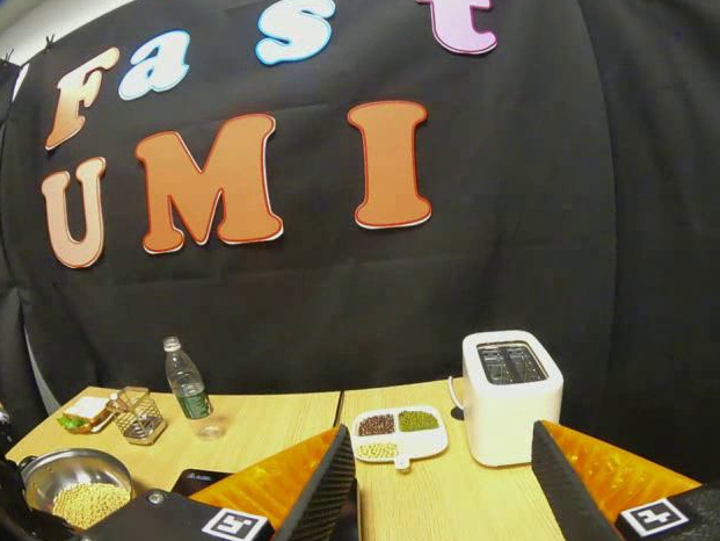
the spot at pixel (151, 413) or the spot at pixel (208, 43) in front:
The spot at pixel (151, 413).
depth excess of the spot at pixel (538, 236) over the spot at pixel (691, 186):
0.243 m.
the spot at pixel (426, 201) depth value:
0.741 m.
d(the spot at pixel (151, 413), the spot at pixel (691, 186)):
1.199 m.
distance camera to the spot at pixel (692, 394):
0.497 m.
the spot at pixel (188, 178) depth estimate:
0.743 m.
